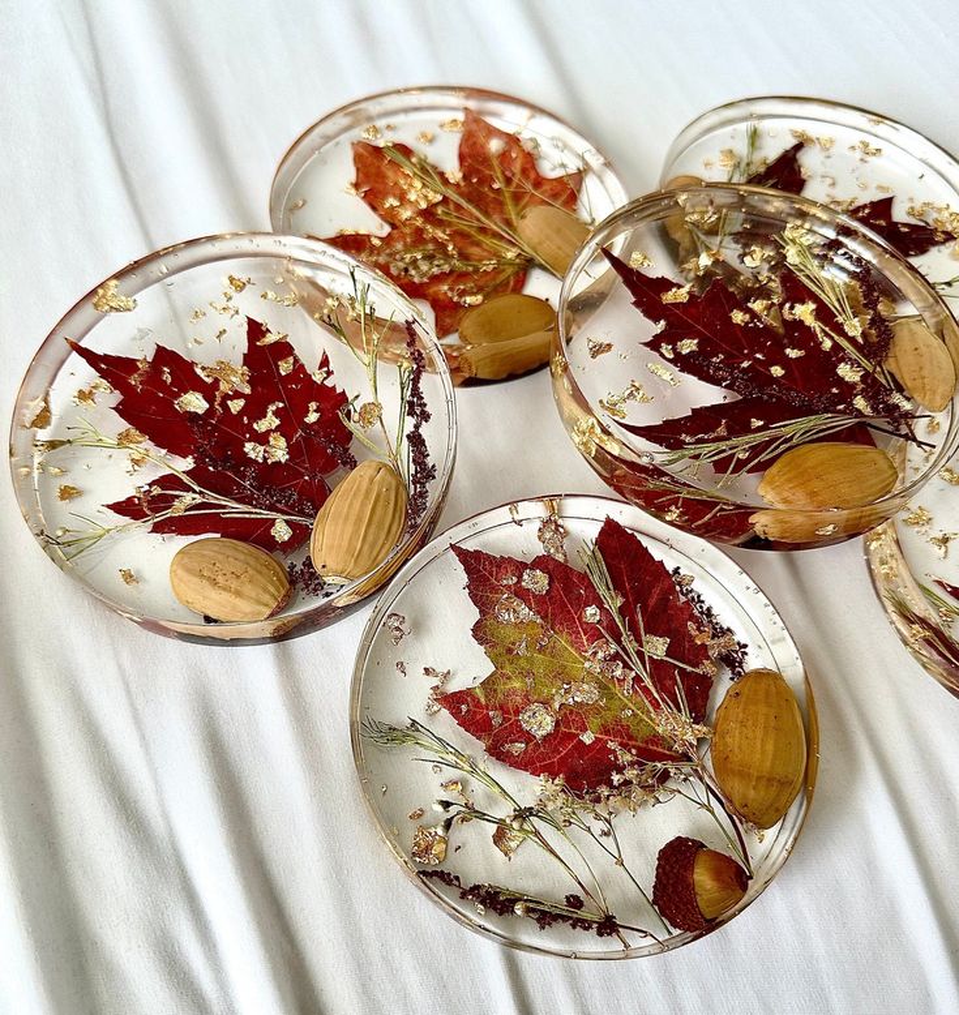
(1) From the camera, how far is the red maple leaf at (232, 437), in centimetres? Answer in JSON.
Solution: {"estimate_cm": 33.5}
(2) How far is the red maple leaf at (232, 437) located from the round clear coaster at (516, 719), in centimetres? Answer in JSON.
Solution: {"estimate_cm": 9.1}
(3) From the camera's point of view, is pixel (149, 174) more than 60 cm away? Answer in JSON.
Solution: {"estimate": false}
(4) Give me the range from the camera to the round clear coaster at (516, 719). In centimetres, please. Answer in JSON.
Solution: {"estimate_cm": 31.4}
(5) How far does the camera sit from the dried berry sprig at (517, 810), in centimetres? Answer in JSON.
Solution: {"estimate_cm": 31.0}
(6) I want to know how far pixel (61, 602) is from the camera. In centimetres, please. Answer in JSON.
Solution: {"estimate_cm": 32.7}
